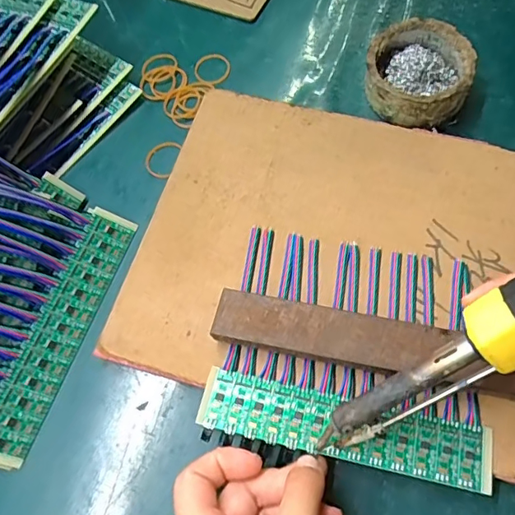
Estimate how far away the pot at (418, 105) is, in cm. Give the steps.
Edge pixels: (365, 73), (475, 73)
True size ≈ 8.9 cm
Size in the image = 475 − 365 = 110 px
Focal length ≈ 490 px
Distance from the camera = focal length × true size / size in the image = 490 × 8.9 / 110 = 39.6 cm
